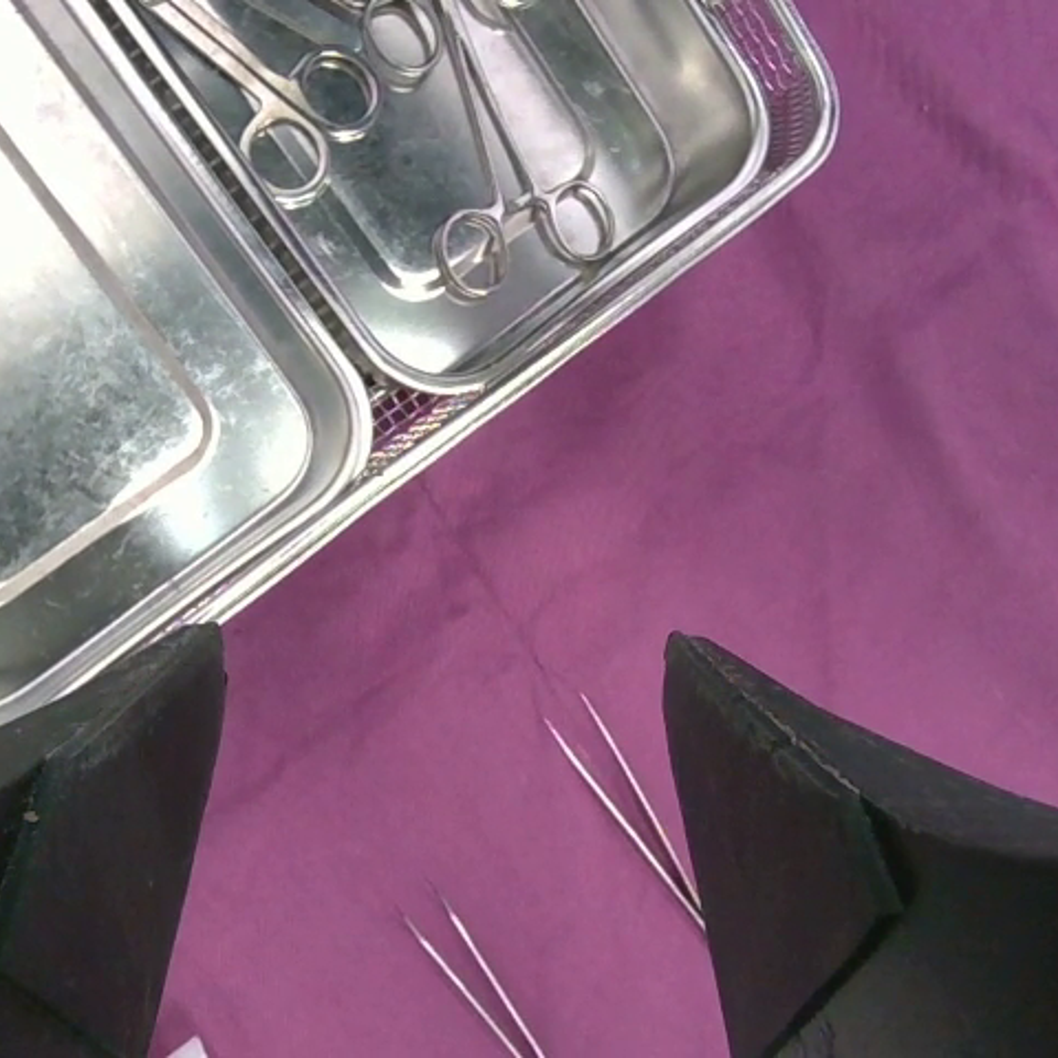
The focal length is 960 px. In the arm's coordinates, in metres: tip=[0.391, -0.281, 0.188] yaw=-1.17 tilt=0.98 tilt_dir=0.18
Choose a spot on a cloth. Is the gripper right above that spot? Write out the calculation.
Cloth: at (966, 457)
Spot straight below the gripper: (292, 624)
Error right in the picture ≈ 0.277 m
Error up in the picture ≈ 0.067 m
Picture right, in the arm's axes = (cos(yaw), sin(yaw)) = (cos(-1.17), sin(-1.17)) = (0.390, -0.921)
Picture up, in the arm's axes = (-sin(yaw), cos(yaw)) = (0.921, 0.390)
Move = error right * picture right + error up * picture up = 0.277 * (0.390, -0.921) + 0.067 * (0.921, 0.390) = (0.170, -0.229) m
Goal = tip + move = (0.391, -0.281) + (0.170, -0.229) = (0.561, -0.510) m
Length of the move = sqrt(0.170^2 + (-0.229)^2) = 0.285 m
Lined up (within 0.02 m)? 0.285 >= 0.02, so no
